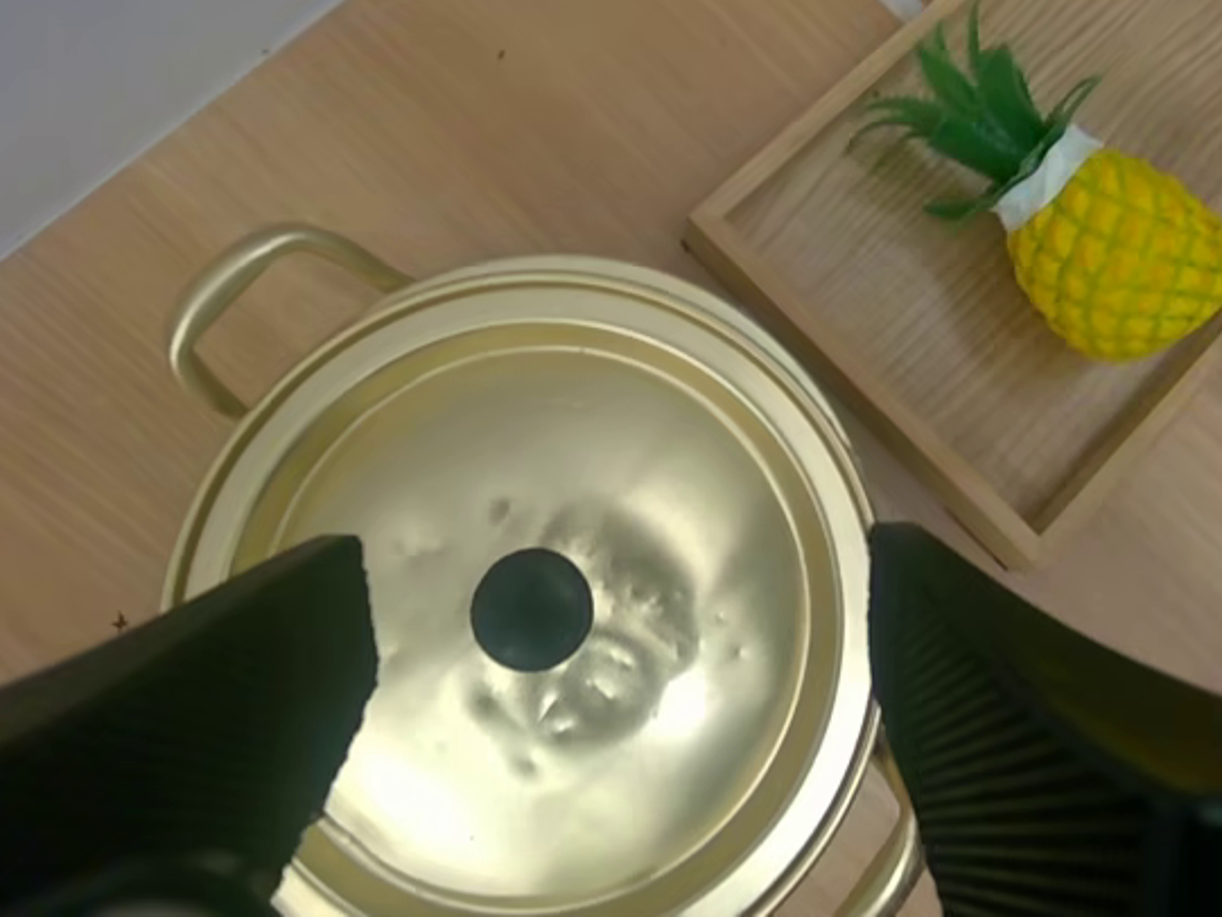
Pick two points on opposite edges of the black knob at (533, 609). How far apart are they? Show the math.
Physical size ≈ 2.7 cm
Endpoints: (488, 655), (576, 567)
Size in the image = √((576 − 488)² + (655 − 567)²) = 124 px
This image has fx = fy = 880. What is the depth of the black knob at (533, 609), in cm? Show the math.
Distance = focal length × physical size / size in the image = 880 × 2.7 / 124 = 19.2 cm
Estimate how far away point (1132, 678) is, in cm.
7.2
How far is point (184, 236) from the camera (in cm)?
28.7
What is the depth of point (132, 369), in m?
0.277
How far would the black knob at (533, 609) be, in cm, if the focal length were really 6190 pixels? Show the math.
Distance = focal length × physical size / size in the image = 6190 × 2.7 / 124 = 134.8 cm
